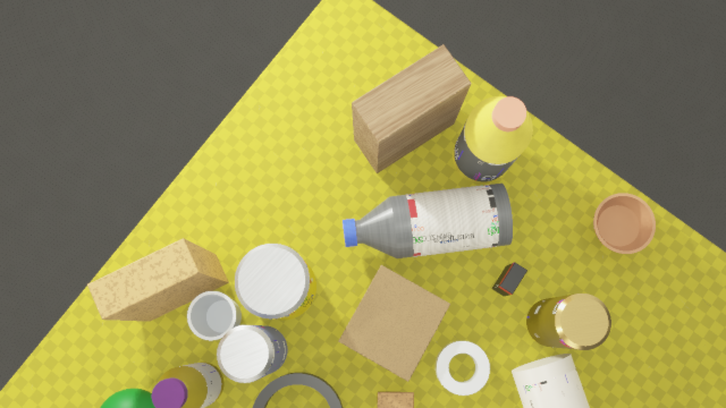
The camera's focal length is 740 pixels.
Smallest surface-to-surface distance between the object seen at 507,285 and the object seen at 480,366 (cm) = 6.3
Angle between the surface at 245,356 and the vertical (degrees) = 90
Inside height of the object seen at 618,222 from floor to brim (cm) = 2.0
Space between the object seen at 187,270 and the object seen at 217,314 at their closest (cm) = 0.6
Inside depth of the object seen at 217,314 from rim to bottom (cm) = 5.7
